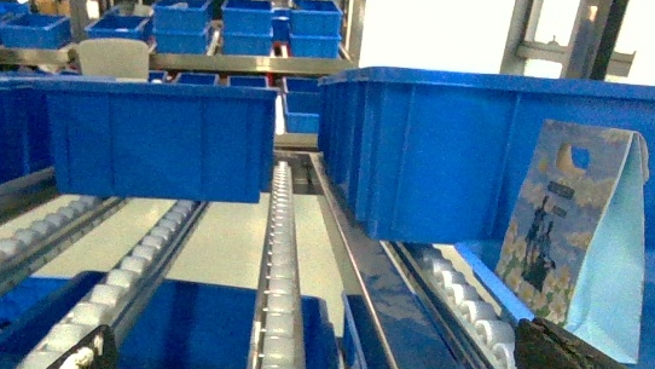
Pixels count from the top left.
To center the gripper on the similar dark-print bag seen at column 577, row 237, go left or right? -> To grasp the similar dark-print bag seen at column 577, row 237, the jaws have to slide right.
The similar dark-print bag seen at column 577, row 237: still ahead of the fingertips after they advance 9 centimeters in the direction they face? True or false? -> true
